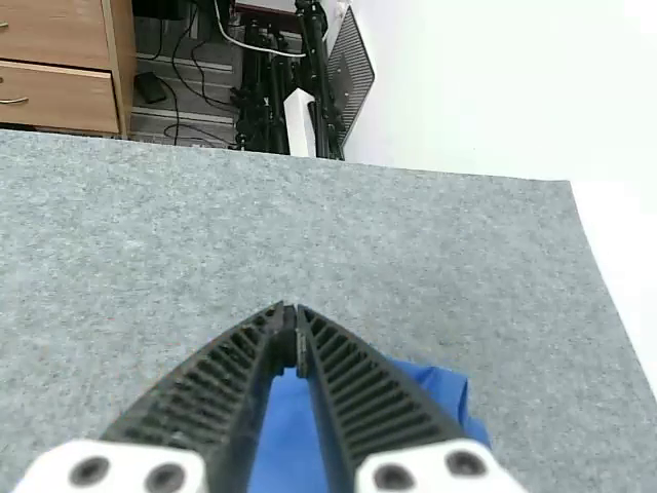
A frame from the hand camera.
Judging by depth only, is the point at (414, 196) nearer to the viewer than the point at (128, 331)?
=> no
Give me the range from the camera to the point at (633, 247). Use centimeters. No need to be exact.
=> 43
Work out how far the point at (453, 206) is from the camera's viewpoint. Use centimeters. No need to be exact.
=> 46
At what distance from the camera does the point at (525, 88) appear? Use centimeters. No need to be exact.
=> 57
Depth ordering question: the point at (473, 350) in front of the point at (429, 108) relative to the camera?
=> yes
